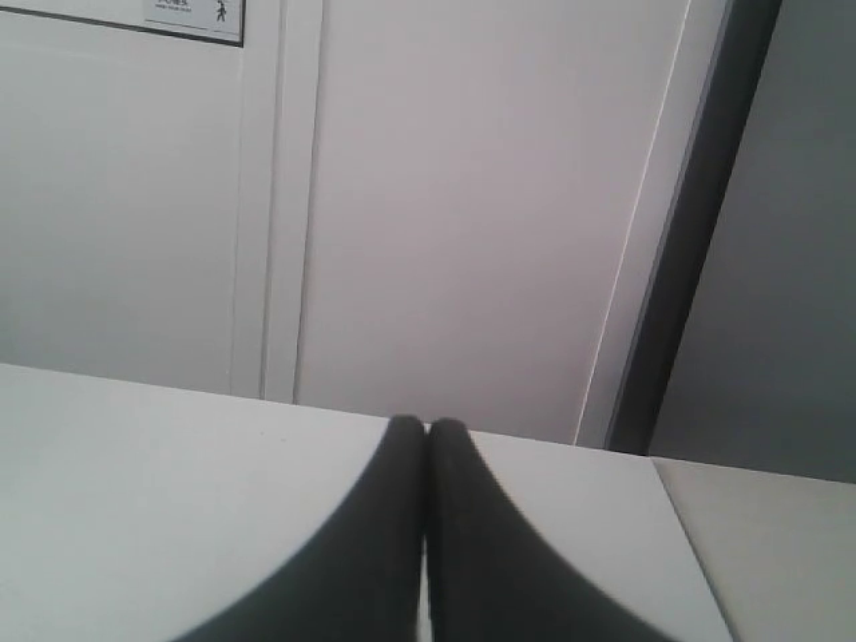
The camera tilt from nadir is 67 degrees.
